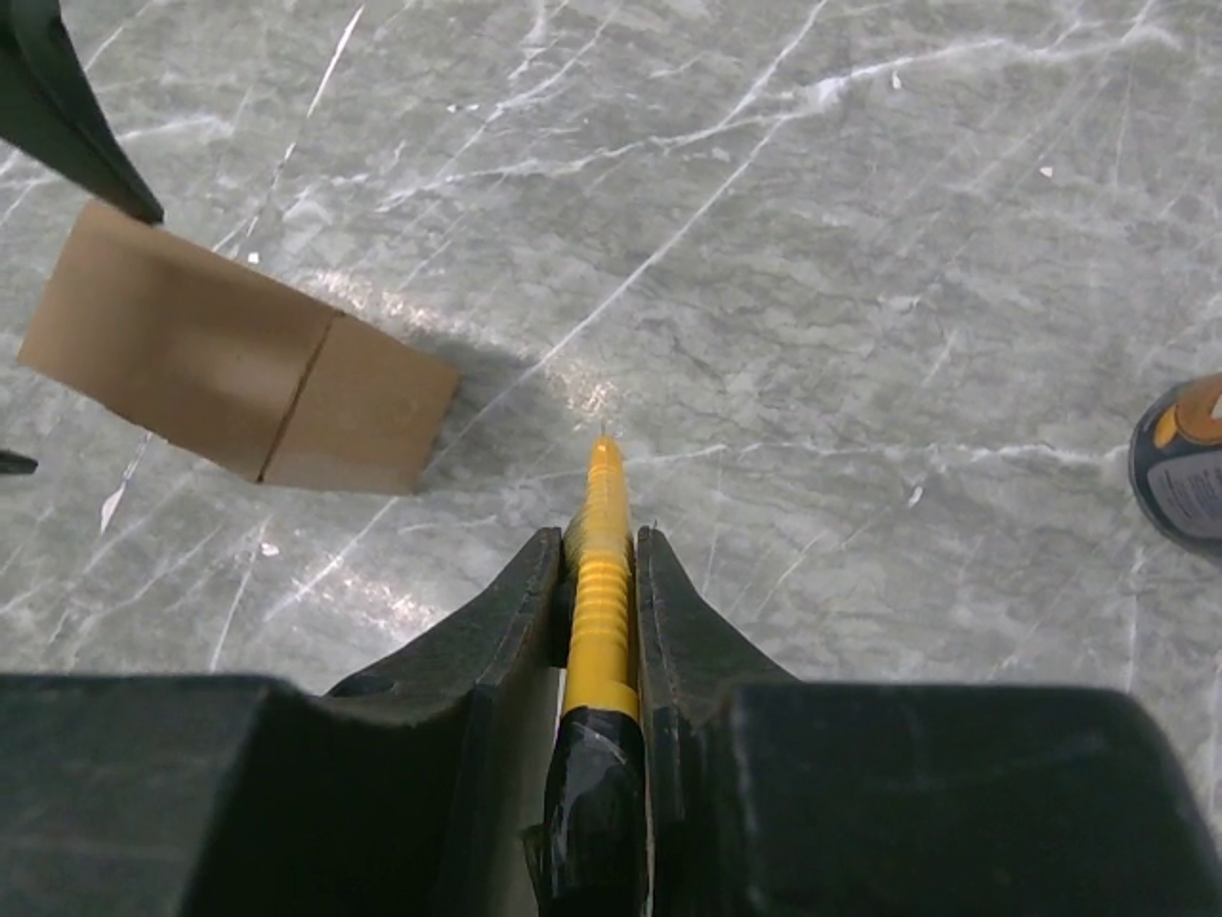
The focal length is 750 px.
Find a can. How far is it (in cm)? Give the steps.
Pixel: (1177, 434)
Edge pixels: (1175, 386), (1175, 541)
Size in the image = 541 − 386 = 155 px
Real size ≈ 6.1 cm
Depth = focal length × real size / size in the image = 750 × 6.1 / 155 = 29.5 cm
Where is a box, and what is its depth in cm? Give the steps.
Pixel: (256, 377)
Edge pixels: (197, 453), (279, 283)
Size in the image = √((279 − 197)² + (453 − 283)²) = 189 px
Real size ≈ 6.0 cm
Depth = focal length × real size / size in the image = 750 × 6.0 / 189 = 23.8 cm
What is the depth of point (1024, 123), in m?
0.327
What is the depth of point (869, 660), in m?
0.312
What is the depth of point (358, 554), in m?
0.343
